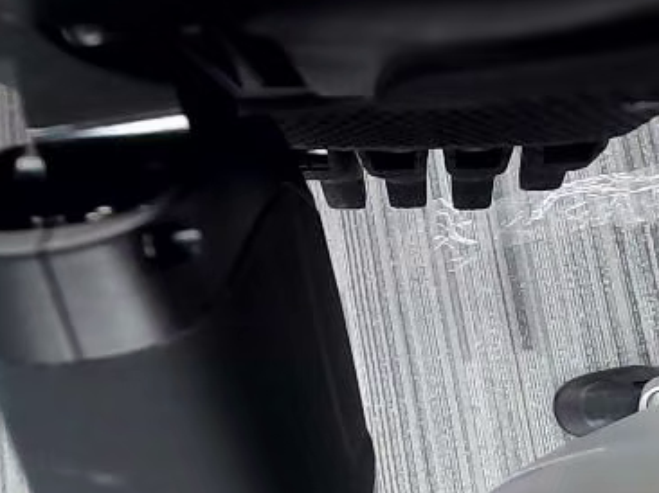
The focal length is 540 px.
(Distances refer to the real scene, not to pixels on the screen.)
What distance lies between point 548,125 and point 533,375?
21.61 inches

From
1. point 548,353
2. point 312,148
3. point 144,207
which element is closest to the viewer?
point 144,207

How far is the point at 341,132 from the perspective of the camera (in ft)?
0.267

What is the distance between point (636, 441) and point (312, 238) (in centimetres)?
10.0

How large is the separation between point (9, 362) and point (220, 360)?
0.019 meters

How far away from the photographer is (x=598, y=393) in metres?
0.506

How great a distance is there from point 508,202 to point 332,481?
578 mm

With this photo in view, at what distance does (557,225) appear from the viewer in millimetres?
579

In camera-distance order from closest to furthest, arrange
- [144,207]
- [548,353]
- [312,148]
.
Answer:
1. [144,207]
2. [312,148]
3. [548,353]

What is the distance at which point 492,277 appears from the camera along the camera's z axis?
0.600m

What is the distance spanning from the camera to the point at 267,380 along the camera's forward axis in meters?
0.062

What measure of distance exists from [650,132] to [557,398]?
0.305 metres

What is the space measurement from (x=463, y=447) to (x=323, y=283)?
573mm

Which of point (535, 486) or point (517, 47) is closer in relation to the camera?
point (517, 47)

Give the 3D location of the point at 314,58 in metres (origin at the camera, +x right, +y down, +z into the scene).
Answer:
(-0.002, -0.021, 0.064)

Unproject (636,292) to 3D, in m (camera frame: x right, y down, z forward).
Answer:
(0.323, 0.048, 0.534)

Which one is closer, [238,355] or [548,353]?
[238,355]

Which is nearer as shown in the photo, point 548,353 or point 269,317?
point 269,317

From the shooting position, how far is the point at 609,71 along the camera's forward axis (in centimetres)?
6.2

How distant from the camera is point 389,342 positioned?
2.101 ft

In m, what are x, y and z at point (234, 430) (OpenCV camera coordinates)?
(-0.010, 0.020, 0.060)

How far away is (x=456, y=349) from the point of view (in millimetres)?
606

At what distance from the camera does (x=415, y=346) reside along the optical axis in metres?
0.627
